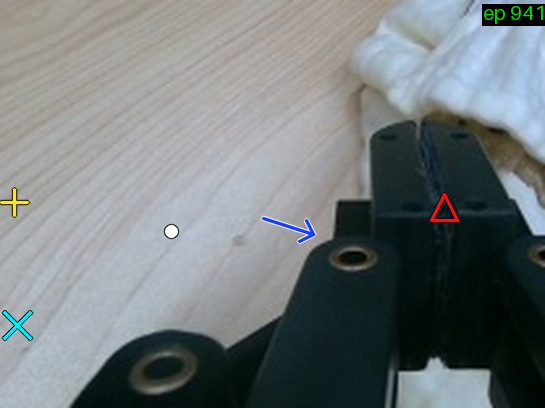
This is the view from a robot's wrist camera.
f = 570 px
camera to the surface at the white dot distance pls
Approximately 18.2 cm
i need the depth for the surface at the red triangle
Approximately 8.8 cm
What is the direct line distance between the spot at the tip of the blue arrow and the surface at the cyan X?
Approximately 8.5 cm
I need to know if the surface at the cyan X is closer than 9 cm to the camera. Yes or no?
No
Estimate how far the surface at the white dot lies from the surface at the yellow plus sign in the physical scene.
Approximately 4.7 cm
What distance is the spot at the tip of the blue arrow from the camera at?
Approximately 18.2 cm
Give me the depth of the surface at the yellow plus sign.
Approximately 18.7 cm
